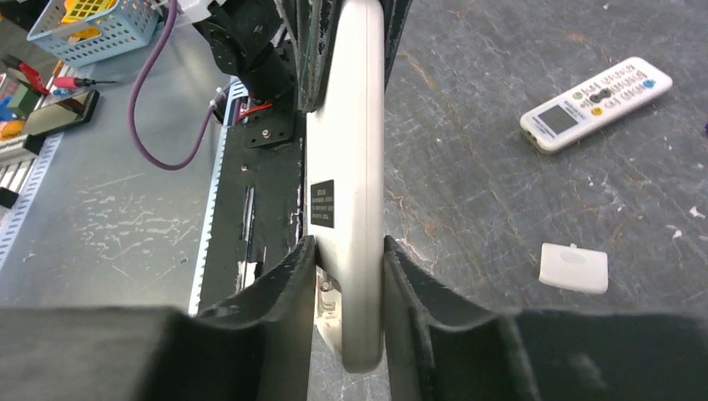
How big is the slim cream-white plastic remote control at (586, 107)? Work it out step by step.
Actual size ~ 13.3 cm
Endpoints: (528, 138), (658, 70)
Size in pixels = sqrt((658 - 528)**2 + (138 - 70)**2) = 147 px
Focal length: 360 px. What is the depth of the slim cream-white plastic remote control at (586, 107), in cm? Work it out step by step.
Depth = focal length * actual size / size in pixels = 360 * 13.3 / 147 = 32.6 cm
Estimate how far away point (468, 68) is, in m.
0.435
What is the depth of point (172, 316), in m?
0.040
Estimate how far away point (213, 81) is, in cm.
57.7
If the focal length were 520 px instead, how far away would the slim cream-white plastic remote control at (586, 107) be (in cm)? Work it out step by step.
Depth = focal length * actual size / size in pixels = 520 * 13.3 / 147 = 47.0 cm
